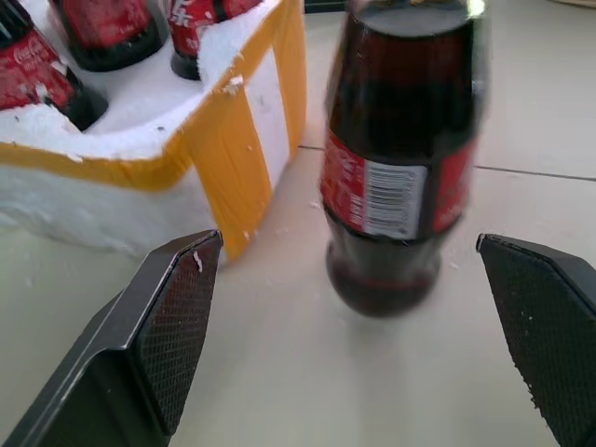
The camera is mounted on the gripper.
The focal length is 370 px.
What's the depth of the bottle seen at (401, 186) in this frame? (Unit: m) 0.113 m
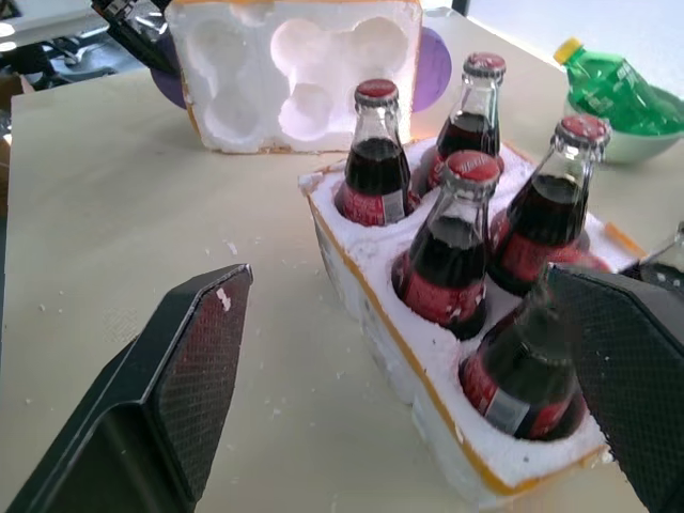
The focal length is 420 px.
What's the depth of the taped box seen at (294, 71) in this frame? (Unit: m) 0.441 m
